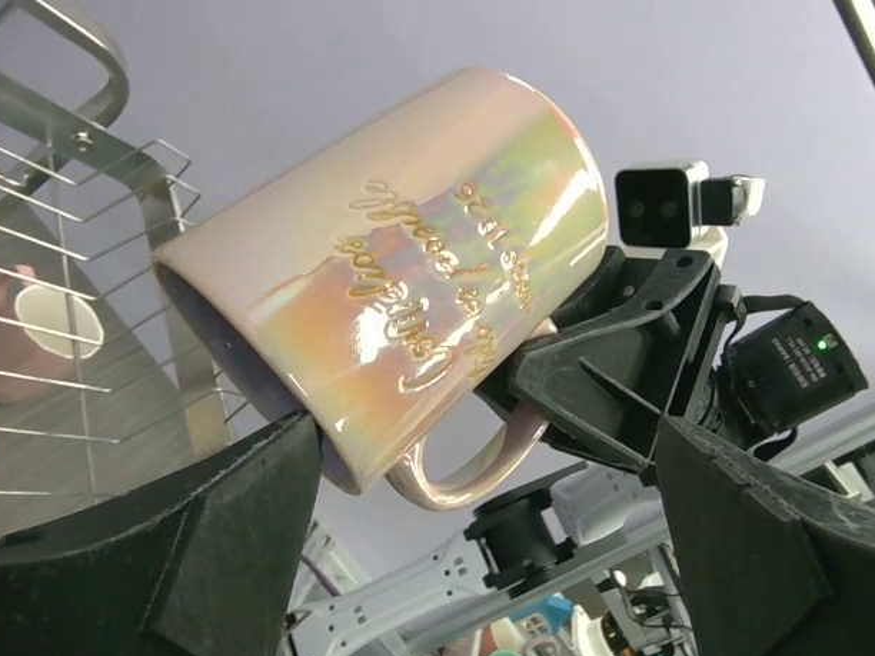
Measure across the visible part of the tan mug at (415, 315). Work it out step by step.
Actual size ≈ 12.1 cm
Opposite edges: (259, 409), (605, 202)
Size in the image = √((605 − 259)² + (409 − 202)²) = 403 px
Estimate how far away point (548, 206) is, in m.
0.17
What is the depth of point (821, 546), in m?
0.07
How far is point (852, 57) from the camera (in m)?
0.69
